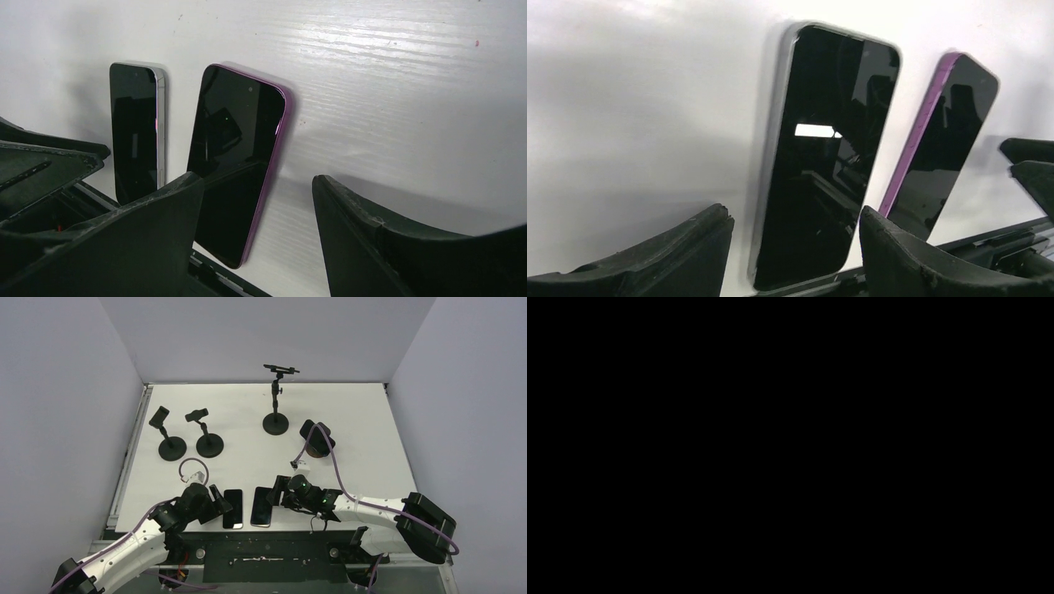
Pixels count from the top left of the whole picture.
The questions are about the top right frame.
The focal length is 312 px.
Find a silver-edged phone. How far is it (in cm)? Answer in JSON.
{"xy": [825, 154], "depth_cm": 16.3}
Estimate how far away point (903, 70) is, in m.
0.180
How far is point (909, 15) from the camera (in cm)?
16.7
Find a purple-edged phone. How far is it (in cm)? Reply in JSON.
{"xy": [943, 143], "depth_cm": 22.0}
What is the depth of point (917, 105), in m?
0.199
